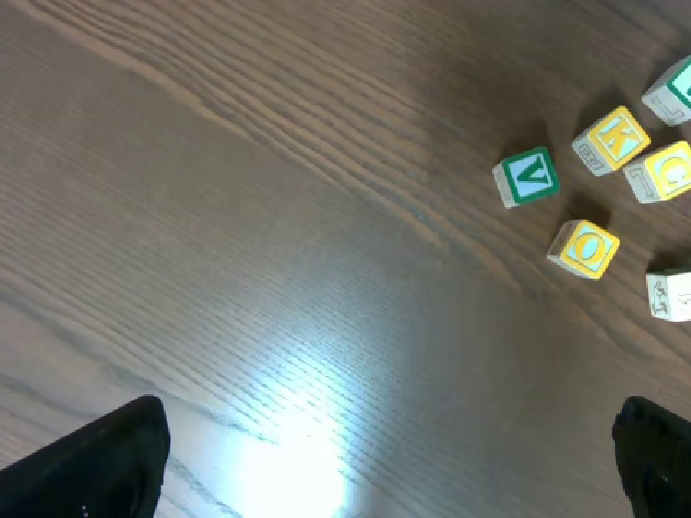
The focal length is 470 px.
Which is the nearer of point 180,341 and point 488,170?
point 488,170

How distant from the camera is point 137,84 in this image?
347 millimetres

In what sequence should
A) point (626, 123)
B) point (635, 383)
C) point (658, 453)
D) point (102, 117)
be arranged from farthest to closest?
point (102, 117)
point (635, 383)
point (626, 123)
point (658, 453)

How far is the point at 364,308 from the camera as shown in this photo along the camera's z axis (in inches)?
13.12

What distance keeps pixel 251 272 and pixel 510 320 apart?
18.7 centimetres

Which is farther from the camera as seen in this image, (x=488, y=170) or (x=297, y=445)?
(x=297, y=445)

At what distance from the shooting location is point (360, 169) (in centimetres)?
33.0

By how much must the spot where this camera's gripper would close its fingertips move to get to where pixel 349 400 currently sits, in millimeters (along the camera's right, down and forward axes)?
(-4, 68, 242)

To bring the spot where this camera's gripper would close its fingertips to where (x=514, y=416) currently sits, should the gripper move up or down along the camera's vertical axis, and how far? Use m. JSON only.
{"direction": "down", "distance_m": 0.079}

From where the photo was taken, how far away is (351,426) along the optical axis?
338mm

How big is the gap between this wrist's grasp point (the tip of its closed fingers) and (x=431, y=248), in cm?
24.1

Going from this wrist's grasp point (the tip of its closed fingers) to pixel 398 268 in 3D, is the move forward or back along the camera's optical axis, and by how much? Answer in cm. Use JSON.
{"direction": "forward", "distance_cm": 23.4}

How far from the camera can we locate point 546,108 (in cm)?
31.3

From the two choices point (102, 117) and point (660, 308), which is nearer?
point (660, 308)

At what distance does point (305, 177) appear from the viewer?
335 mm

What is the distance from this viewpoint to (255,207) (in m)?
0.340

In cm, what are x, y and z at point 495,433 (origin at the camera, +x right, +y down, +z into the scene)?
(10.8, 12.5, 32.6)

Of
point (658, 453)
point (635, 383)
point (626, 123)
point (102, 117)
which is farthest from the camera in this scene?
point (102, 117)

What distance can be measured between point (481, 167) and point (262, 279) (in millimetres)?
174

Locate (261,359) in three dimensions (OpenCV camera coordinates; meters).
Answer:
(-0.060, 0.072, 0.344)

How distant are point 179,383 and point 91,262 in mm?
109

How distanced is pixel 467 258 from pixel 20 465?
0.287 m

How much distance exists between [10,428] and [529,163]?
418 mm

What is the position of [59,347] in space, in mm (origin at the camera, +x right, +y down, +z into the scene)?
(-209, 65, 361)

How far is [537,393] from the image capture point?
32.1 cm

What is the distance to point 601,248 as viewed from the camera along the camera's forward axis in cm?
28.4

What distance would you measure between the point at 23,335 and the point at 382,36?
340 mm
